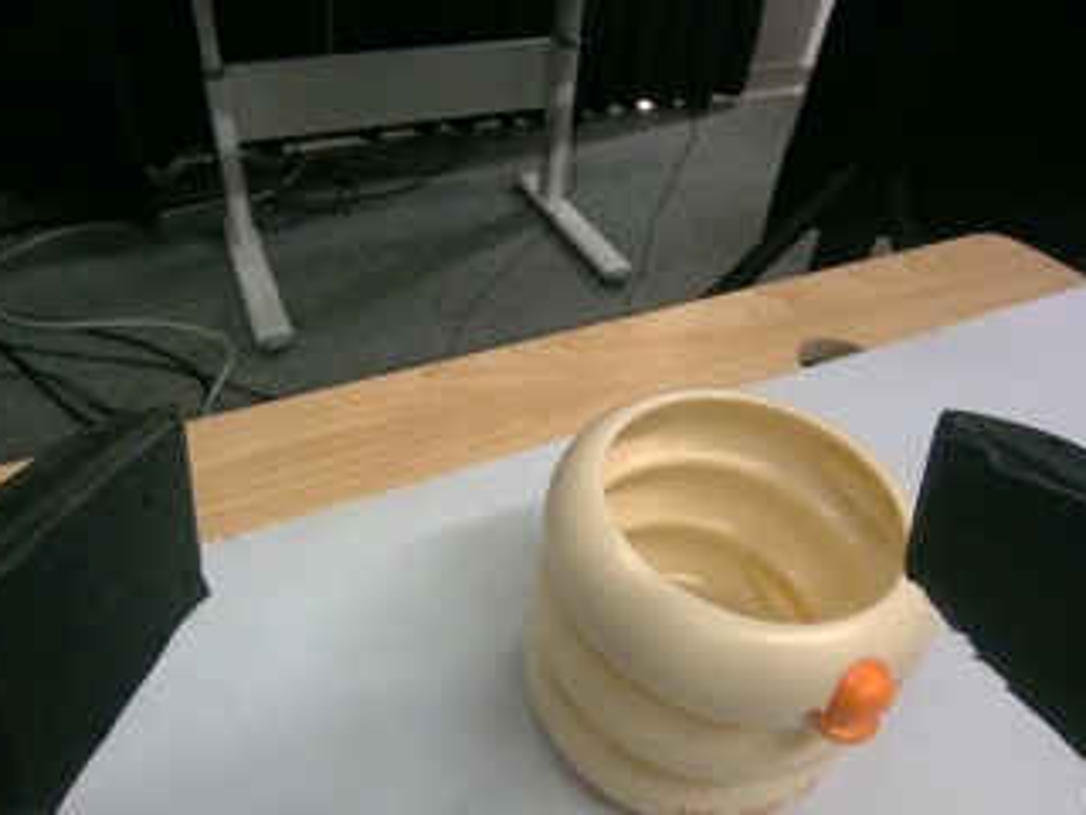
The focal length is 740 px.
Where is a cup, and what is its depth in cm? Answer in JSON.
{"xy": [727, 636], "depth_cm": 16.5}
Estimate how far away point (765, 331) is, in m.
0.456
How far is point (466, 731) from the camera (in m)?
0.241
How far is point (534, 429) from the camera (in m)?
0.379
